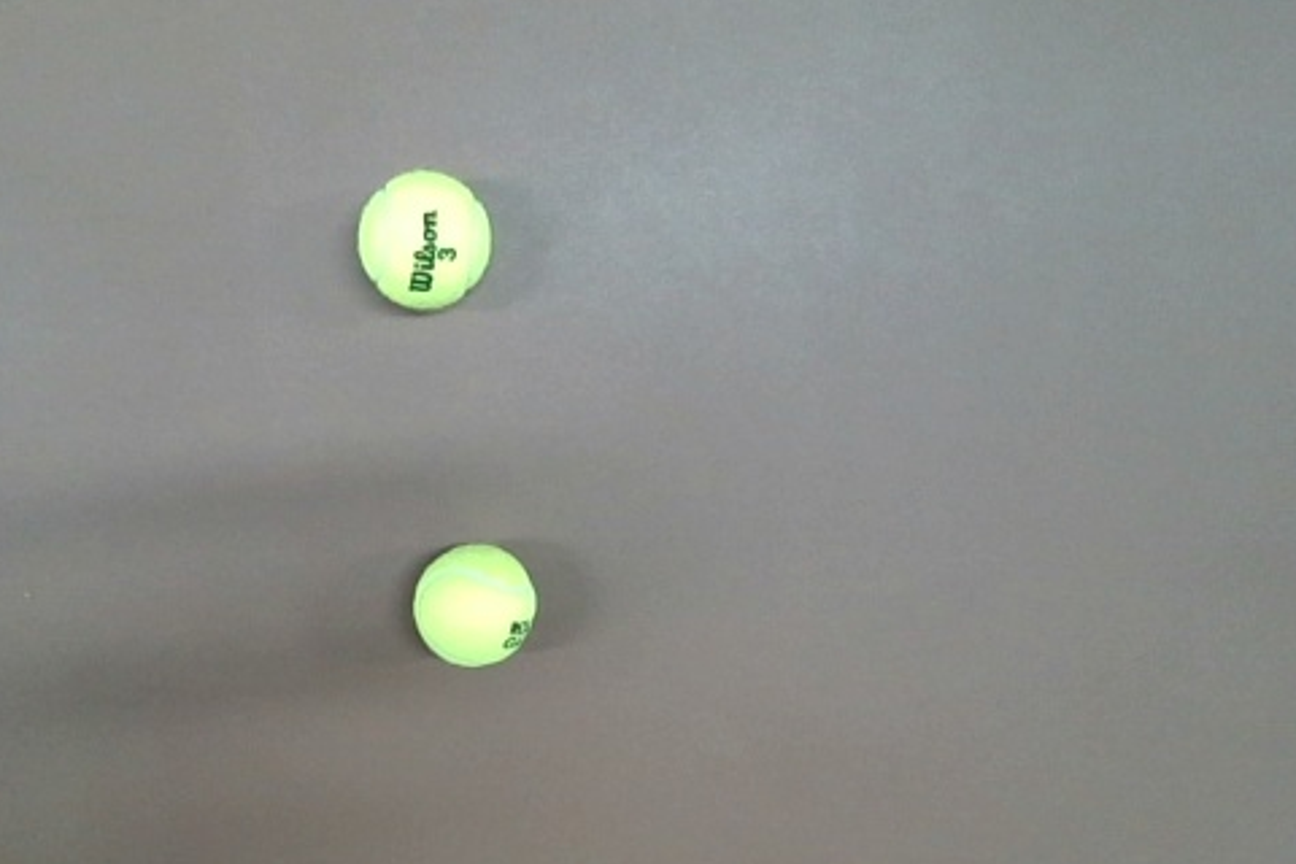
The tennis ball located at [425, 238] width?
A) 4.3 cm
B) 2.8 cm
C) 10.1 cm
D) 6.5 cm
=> D) 6.5 cm
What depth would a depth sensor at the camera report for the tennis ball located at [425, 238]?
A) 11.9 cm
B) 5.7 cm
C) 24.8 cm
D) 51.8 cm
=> D) 51.8 cm
